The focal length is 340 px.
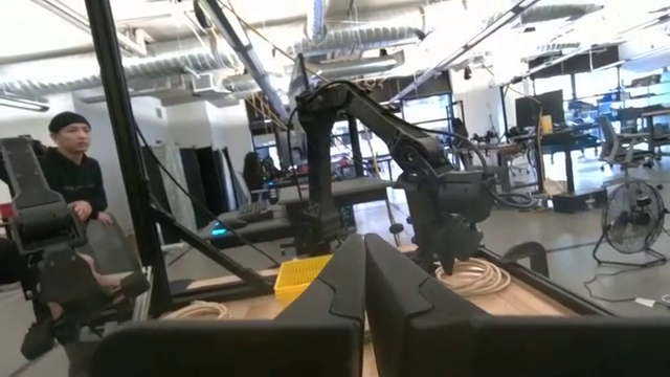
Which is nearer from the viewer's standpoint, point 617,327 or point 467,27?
point 617,327

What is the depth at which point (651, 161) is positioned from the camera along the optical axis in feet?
14.257

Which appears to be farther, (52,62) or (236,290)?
(52,62)

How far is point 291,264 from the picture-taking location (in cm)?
68.5

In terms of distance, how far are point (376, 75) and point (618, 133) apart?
3.383m

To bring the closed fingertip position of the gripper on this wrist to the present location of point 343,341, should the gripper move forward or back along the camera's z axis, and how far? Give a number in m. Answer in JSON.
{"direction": "back", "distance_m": 0.074}

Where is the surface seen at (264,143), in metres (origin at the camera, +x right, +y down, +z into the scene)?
(-0.996, -0.696, 5.027)

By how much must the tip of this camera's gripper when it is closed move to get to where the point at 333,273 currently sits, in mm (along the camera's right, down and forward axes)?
(-10, 0, -34)

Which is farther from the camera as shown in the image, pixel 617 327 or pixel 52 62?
pixel 52 62

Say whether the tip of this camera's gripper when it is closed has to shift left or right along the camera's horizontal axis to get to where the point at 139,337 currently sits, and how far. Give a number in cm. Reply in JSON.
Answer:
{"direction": "left", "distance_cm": 3.0}

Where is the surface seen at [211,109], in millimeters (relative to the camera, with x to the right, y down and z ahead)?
(-1807, -1232, 5121)

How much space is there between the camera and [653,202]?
2633mm

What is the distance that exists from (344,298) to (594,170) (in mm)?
5677

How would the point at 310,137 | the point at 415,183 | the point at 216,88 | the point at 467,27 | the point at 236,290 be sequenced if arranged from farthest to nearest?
the point at 216,88
the point at 467,27
the point at 236,290
the point at 310,137
the point at 415,183

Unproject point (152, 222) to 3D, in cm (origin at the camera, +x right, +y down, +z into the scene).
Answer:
(-38.6, 6.7, 72.9)

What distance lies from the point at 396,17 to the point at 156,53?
9.791ft

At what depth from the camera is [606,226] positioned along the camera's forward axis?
2.703 meters

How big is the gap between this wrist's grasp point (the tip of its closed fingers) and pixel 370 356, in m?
0.424

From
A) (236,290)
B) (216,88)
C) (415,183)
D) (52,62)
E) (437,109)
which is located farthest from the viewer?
(437,109)

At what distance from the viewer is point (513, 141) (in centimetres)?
468.2

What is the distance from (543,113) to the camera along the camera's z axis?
4302mm

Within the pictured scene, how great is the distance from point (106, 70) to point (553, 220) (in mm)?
4508

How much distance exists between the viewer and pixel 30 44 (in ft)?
11.695

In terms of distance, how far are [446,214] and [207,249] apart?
1.675 ft

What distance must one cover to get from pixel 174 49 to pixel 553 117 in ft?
15.789

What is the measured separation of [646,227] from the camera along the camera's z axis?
104.50 inches

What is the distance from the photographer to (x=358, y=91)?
62.5cm
